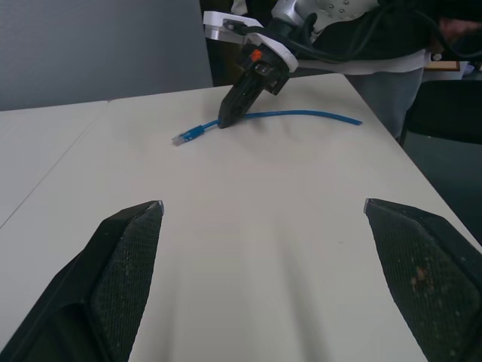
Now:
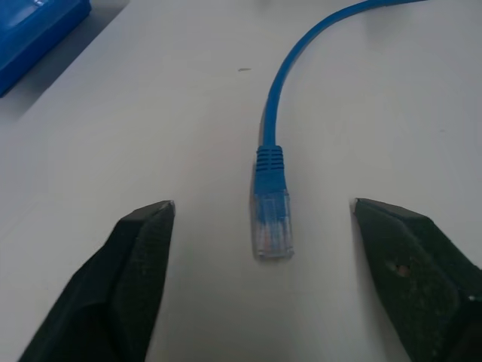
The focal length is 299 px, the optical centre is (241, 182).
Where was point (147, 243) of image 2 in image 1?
on the gripper
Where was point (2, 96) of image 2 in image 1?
out of view
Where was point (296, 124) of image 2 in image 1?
out of view
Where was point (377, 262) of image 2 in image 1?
on the gripper
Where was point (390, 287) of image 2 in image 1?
on the gripper
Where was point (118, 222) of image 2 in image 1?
on the gripper
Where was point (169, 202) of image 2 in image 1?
on the gripper
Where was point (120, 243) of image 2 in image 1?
on the gripper
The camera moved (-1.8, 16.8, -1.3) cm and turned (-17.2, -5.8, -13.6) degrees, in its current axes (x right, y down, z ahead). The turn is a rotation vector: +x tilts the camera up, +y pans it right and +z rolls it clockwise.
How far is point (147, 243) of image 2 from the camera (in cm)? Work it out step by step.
Match in image 1: it moves with the camera, so can't triangulate
Estimated depth ≈ 7.6 cm
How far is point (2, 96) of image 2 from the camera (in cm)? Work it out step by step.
Match in image 1: out of view, so can't triangulate
Estimated depth ≈ 16.0 cm
